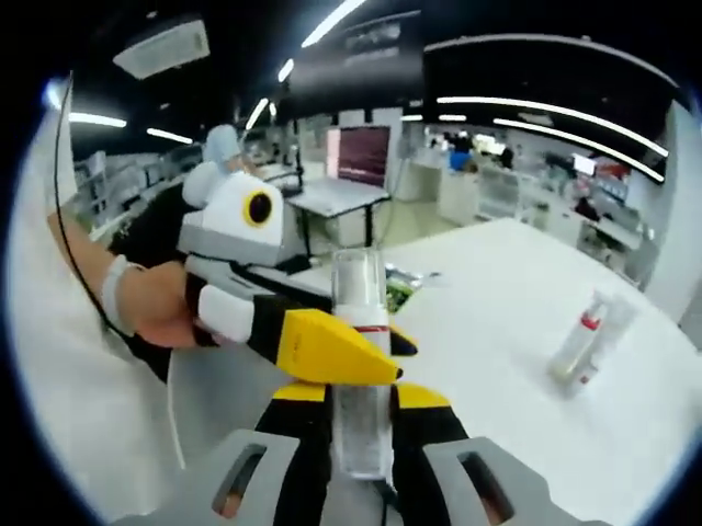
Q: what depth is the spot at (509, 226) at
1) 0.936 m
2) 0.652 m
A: 1
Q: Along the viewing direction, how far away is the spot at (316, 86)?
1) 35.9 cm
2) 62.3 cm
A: 2
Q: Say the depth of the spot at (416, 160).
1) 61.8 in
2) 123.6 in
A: 2
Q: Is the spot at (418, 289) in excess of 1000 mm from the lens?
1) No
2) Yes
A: 1
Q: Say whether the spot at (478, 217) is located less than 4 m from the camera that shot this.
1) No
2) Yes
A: 2
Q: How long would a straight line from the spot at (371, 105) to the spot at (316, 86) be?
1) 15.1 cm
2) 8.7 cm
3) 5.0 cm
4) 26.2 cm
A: 4
